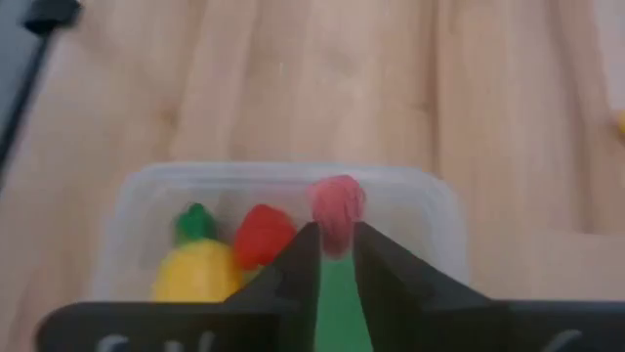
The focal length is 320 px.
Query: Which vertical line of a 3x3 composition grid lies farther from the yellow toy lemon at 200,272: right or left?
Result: right
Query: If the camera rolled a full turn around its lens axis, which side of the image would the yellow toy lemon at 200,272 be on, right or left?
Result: left
